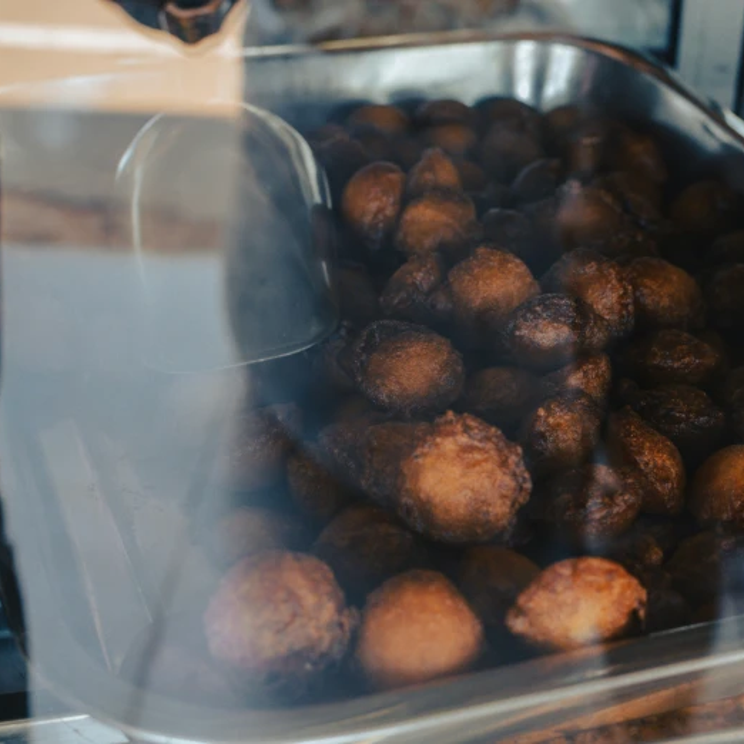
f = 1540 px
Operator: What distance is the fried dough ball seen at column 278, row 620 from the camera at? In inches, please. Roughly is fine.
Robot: It's 21 inches away.
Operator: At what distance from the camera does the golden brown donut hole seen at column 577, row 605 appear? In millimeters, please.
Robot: The depth is 538 millimeters.
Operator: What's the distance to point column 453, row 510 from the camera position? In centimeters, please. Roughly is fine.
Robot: Roughly 57 centimeters from the viewpoint.
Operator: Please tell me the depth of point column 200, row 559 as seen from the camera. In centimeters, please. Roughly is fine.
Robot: I'd say 57 centimeters.
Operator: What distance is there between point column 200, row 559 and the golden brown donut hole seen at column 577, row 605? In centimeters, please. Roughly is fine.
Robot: Looks like 14 centimeters.
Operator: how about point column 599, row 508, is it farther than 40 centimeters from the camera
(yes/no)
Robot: yes
